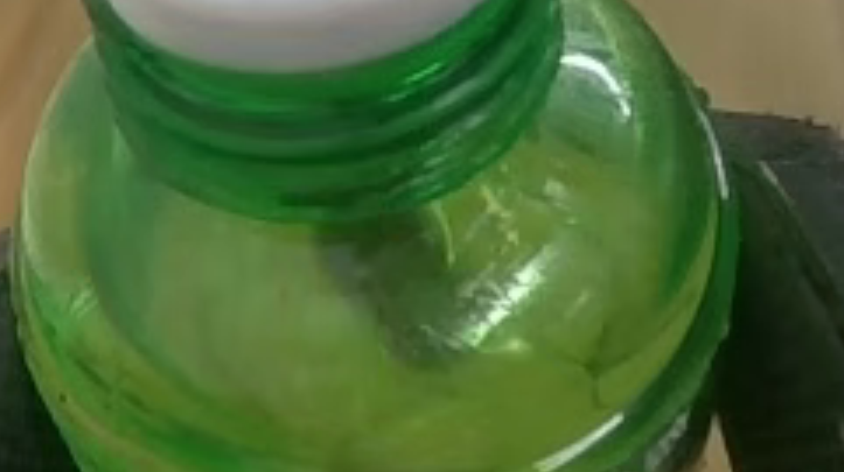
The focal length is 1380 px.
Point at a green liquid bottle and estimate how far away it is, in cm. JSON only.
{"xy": [372, 375], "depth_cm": 7.1}
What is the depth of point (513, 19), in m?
0.07
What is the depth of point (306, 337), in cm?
7.1
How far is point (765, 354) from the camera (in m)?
0.08
